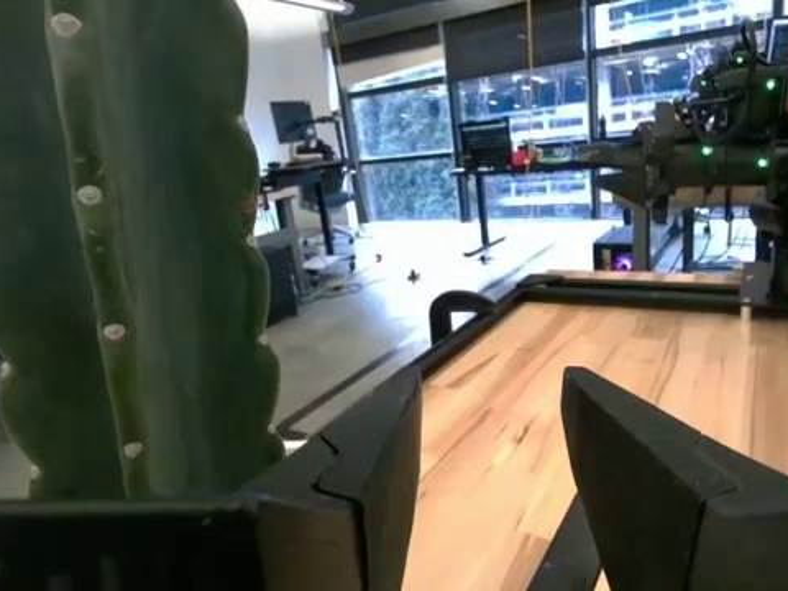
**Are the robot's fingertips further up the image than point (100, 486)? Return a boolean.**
true

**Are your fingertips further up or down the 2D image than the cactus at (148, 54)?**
down

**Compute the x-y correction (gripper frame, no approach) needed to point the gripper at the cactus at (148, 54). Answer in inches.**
2.9 in to the left, 2.6 in up

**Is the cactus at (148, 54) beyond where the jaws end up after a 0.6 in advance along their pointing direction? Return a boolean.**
true

